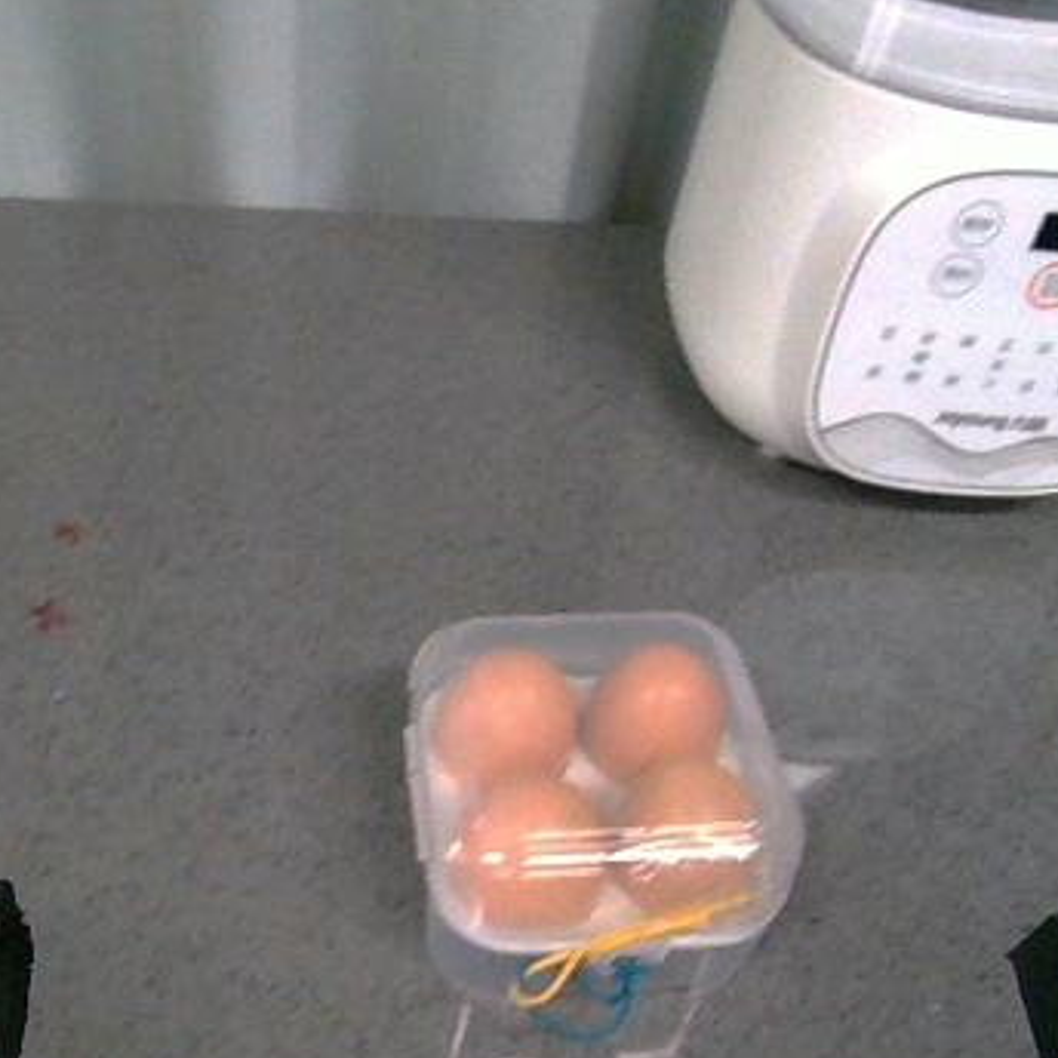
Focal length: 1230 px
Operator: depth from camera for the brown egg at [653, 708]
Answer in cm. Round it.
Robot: It's roughly 35 centimetres from the lens.
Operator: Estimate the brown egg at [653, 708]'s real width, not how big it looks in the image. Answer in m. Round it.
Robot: Probably around 0.04 metres.
